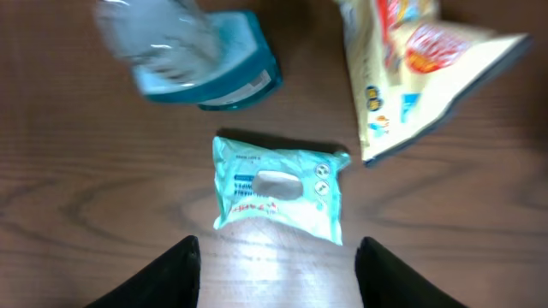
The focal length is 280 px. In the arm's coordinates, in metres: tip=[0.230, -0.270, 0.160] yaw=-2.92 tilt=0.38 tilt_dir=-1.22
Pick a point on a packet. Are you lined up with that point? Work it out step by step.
Packet: at (276, 185)
Where the gripper would land: (282, 180)
Error right in the picture ~ -0.005 m
Error up in the picture ~ -0.004 m
Picture right, in the arm's axes = (cos(yaw), sin(yaw)) = (cos(-2.92), sin(-2.92)) = (-0.976, -0.220)
Picture up, in the arm's axes = (-sin(yaw), cos(yaw)) = (0.220, -0.976)
Move = error right * picture right + error up * picture up = -0.005 * (-0.976, -0.220) + (-0.004) * (0.220, -0.976) = (0.004, 0.005) m
Target = tip + move = (0.230, -0.270) + (0.004, 0.005) = (0.234, -0.265) m
Length of the move = sqrt(0.004**2 + 0.005**2) = 0.006 m
Lined up (within 0.02 m)? 0.006 < 0.02, so yes
